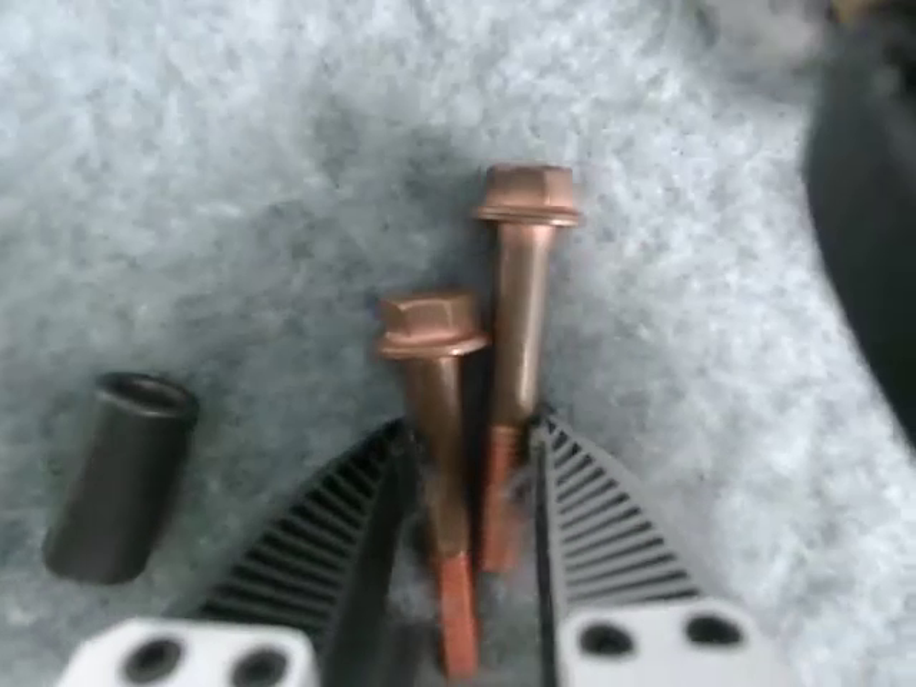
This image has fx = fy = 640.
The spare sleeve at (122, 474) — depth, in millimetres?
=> Approximately 108 millimetres
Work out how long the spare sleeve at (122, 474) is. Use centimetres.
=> Approximately 4 centimetres
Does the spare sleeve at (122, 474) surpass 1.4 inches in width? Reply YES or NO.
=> NO
